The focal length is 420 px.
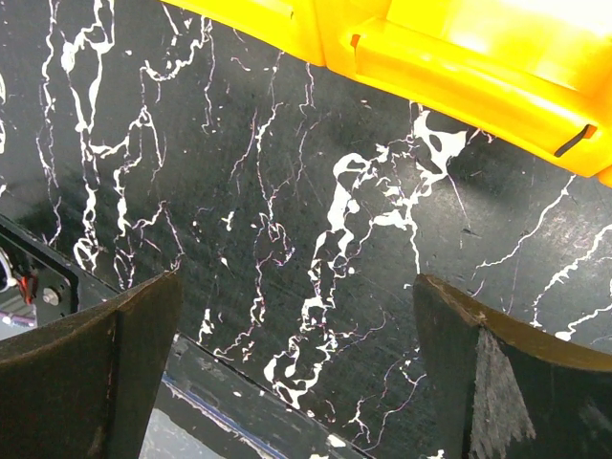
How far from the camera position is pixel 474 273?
0.745 feet

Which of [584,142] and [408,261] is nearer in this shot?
[584,142]

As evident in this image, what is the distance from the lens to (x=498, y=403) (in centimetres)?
8.1

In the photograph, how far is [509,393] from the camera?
7.6 centimetres

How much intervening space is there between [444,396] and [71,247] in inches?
14.47

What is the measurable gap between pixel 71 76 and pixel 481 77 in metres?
0.280

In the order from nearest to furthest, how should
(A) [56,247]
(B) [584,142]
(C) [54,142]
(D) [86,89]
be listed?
1. (B) [584,142]
2. (D) [86,89]
3. (C) [54,142]
4. (A) [56,247]

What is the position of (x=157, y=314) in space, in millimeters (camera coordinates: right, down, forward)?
(-45, 26, 127)

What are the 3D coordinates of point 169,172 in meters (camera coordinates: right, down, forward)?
(-0.096, -0.040, 0.294)

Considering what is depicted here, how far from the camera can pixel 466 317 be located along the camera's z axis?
0.098 m

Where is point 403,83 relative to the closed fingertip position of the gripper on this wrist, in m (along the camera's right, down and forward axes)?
(0.044, -0.080, 0.022)

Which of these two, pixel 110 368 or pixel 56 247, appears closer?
pixel 110 368

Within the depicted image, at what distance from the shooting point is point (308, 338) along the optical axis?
0.983 ft

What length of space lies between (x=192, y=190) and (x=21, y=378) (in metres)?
0.231

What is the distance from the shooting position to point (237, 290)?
0.311 metres

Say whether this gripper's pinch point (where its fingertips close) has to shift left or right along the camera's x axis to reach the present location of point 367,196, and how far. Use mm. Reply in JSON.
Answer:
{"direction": "right", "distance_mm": 39}

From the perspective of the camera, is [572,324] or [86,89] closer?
[572,324]

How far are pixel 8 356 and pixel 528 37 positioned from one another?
0.684 feet

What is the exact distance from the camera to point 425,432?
287 millimetres

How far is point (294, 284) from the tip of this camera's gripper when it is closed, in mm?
138

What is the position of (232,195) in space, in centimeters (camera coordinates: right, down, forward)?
(-4.8, -2.2, 27.8)

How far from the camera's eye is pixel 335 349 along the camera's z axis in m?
0.293

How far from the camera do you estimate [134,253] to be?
0.345 meters

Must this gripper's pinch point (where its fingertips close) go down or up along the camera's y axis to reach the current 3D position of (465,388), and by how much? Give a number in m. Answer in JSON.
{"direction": "down", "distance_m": 0.019}

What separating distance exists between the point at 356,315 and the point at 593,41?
191 millimetres

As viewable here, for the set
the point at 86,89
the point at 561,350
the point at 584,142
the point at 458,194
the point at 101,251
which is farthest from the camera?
the point at 101,251

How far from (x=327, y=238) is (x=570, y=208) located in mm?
132
